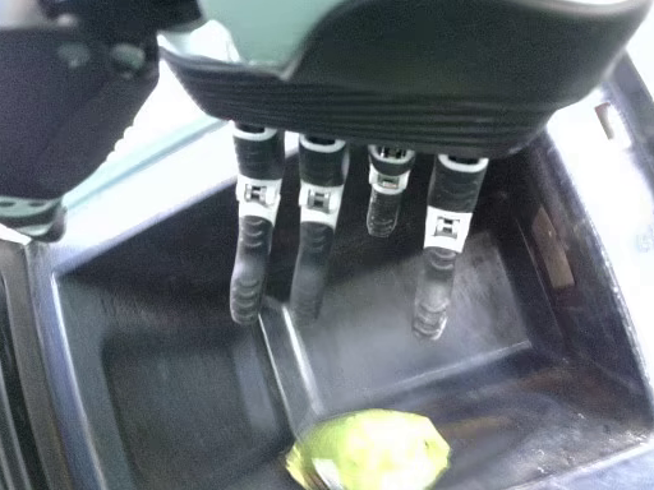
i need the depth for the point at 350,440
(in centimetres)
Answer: 23.2 centimeters
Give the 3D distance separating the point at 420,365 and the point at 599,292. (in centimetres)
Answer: 31.7 centimeters
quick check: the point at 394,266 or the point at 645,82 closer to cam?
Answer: the point at 645,82
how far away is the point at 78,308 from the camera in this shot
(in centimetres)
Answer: 28.7 centimeters
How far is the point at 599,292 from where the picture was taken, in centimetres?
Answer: 20.7 centimeters
